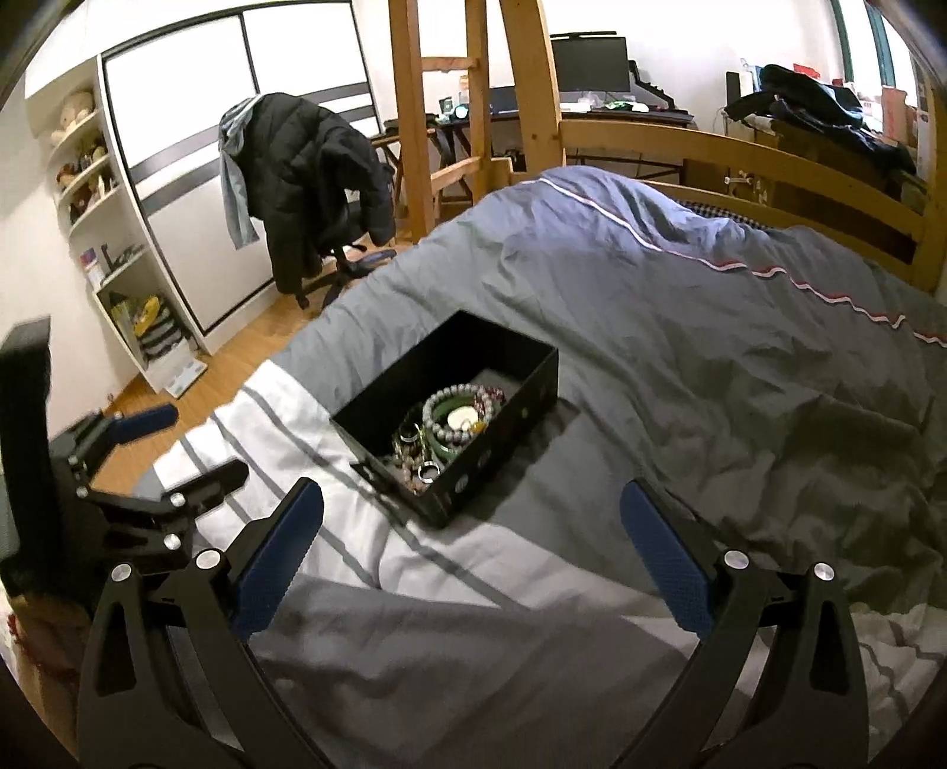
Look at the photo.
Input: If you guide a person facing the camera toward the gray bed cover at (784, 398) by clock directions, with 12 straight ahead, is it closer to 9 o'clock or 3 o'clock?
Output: 9 o'clock
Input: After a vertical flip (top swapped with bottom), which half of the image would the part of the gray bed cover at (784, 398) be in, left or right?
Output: right
